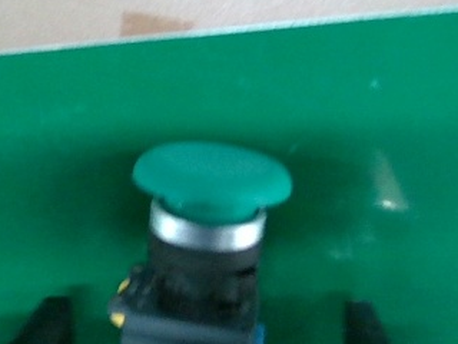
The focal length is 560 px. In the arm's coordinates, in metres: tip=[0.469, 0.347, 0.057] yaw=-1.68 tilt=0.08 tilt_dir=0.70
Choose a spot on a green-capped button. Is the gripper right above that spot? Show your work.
Green-capped button: at (212, 177)
Spot straight below the gripper: (211, 321)
Error right in the picture ≈ 0.004 m
Error up in the picture ≈ 0.047 m
Picture right, in the arm's axes = (cos(yaw), sin(yaw)) = (cos(-1.68), sin(-1.68)) = (-0.109, -0.994)
Picture up, in the arm's axes = (-sin(yaw), cos(yaw)) = (0.994, -0.109)
Move = error right · picture right + error up · picture up = 0.004 · (-0.109, -0.994) + 0.047 · (0.994, -0.109) = (0.046, -0.009) m
Goal = tip + move = (0.469, 0.347) + (0.046, -0.009) = (0.515, 0.338) m
Distance to move = √(0.046² + (-0.009)²) = 0.047 m
Lined up (within 0.02 m)? 0.047 ≥ 0.02, so no
